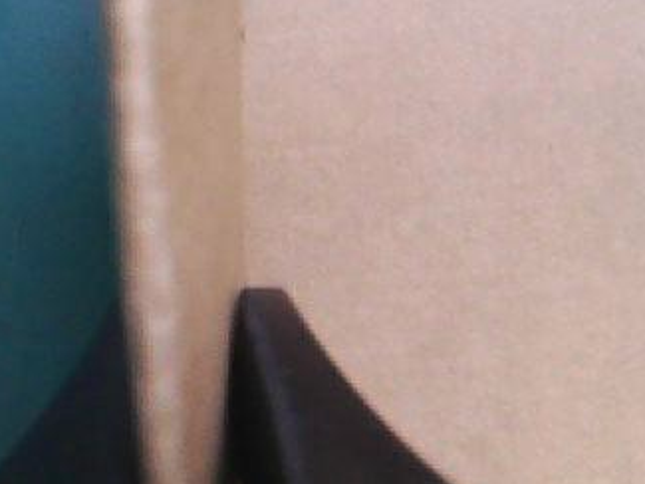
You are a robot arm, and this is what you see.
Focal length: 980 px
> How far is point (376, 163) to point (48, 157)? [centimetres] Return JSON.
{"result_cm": 6.0}
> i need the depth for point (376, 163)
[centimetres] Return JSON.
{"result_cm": 17.1}
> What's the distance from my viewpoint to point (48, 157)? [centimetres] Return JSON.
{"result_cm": 17.8}
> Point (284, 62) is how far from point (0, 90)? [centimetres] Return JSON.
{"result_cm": 5.4}
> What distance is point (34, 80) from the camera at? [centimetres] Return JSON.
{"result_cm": 17.4}
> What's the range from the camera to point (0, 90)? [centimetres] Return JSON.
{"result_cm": 17.4}
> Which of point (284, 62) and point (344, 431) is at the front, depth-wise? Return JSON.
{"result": "point (344, 431)"}
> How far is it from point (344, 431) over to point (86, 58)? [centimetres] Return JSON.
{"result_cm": 10.9}
